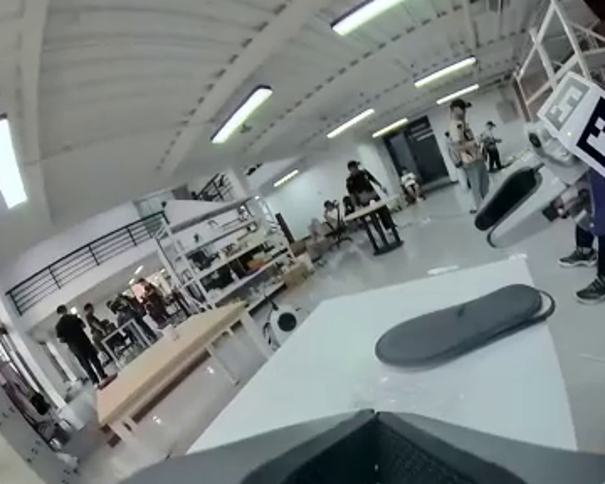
Query: Between the surface at (367, 76) and the surface at (268, 136), how far is it?
Result: 2.10 meters.
Query: I need to know which of the surface at (291, 66) and the surface at (372, 358) is farther from the camera.
Result: The surface at (291, 66).
Query: Can you see whether the surface at (417, 195) or the surface at (510, 348) is farther from the camera?
Result: The surface at (417, 195).
Query: I need the actual distance from the surface at (417, 195) to the surface at (510, 348), not the on-screen one.
Result: 5.87 meters.
